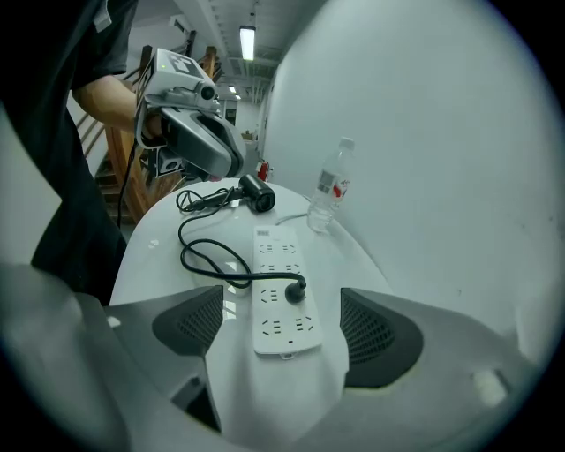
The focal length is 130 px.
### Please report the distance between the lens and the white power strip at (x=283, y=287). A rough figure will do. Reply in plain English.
I'd say 19 centimeters.

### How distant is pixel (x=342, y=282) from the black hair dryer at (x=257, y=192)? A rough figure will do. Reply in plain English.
The distance is about 28 centimeters.

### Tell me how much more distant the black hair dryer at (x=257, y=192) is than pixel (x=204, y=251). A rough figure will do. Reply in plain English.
By about 9 centimeters.

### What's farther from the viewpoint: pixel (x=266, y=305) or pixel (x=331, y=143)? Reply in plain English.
Pixel (x=331, y=143) is more distant.

